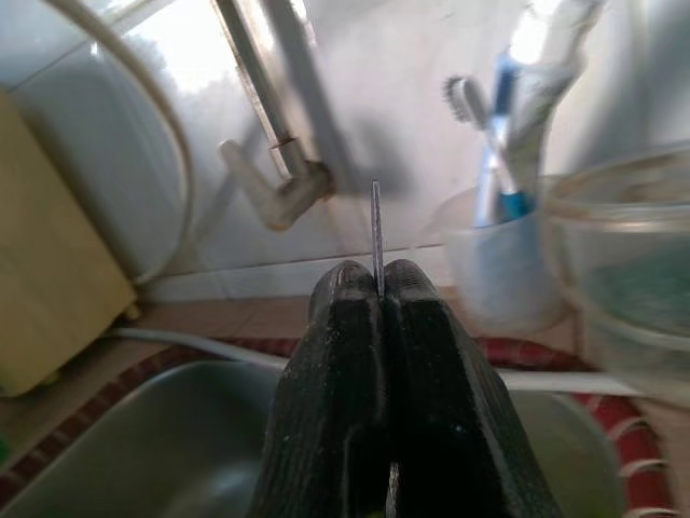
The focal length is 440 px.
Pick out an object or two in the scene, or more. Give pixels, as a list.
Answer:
- handle [374,232]

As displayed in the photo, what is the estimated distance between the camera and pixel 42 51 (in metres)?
0.41

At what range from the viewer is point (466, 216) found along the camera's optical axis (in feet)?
0.86

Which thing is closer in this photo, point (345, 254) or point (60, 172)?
point (345, 254)

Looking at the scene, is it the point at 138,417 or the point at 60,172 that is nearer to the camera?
the point at 138,417

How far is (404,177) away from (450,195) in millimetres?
35

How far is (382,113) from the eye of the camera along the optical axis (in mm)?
302

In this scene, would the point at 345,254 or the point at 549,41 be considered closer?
the point at 549,41

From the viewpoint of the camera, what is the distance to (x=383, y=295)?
0.268ft

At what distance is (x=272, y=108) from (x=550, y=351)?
23.6 cm

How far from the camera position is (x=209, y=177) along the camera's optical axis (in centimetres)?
39.6

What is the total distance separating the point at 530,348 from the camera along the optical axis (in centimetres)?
25.4

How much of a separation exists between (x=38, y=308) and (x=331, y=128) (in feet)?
1.06

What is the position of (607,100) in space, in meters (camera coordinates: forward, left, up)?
(0.242, -0.146, 0.086)

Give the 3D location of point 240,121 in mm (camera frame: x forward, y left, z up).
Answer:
(353, 86, 109)

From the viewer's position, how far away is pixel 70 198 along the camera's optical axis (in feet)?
1.47

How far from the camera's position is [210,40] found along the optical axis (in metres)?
0.33

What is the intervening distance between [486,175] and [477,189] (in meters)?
0.07
